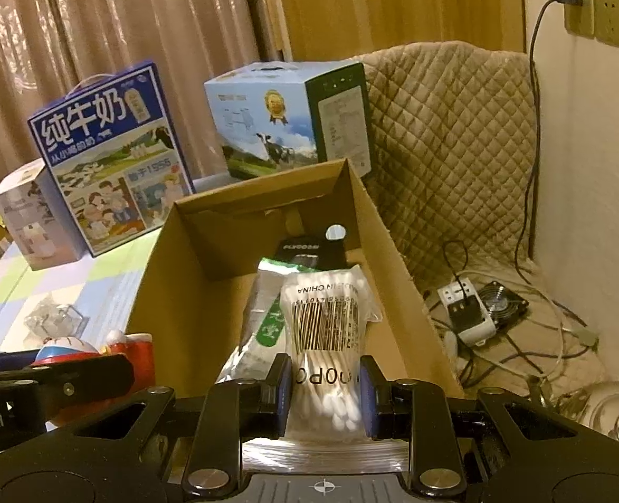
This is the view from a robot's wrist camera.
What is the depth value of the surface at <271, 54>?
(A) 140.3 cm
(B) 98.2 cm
A

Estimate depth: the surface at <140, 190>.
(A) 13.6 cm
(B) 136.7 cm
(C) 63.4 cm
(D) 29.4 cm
C

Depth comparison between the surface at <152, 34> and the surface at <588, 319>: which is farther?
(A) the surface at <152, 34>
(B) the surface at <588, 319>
A

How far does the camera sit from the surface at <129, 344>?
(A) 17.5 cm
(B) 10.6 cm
A

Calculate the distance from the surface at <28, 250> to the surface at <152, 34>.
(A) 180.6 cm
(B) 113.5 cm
B

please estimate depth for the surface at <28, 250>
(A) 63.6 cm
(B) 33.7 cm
A

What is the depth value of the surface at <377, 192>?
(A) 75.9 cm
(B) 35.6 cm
A

